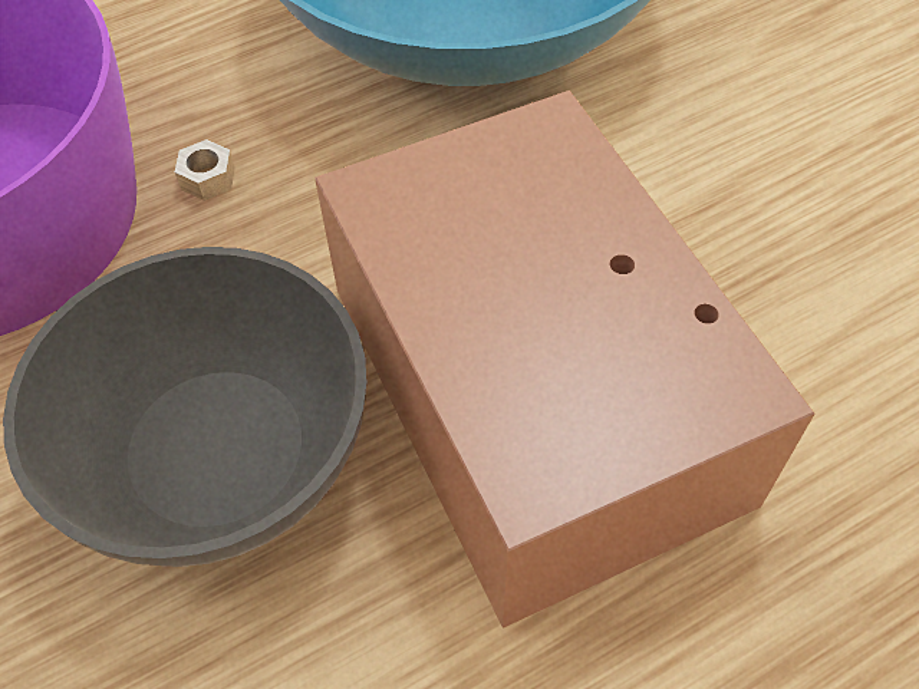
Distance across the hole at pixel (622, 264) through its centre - 0.7 centimetres
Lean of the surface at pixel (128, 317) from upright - 22°
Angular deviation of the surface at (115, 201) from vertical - 10°
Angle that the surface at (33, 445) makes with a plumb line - 16°
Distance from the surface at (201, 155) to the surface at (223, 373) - 9.9 centimetres
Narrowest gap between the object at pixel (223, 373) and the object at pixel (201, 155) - 6.2 centimetres
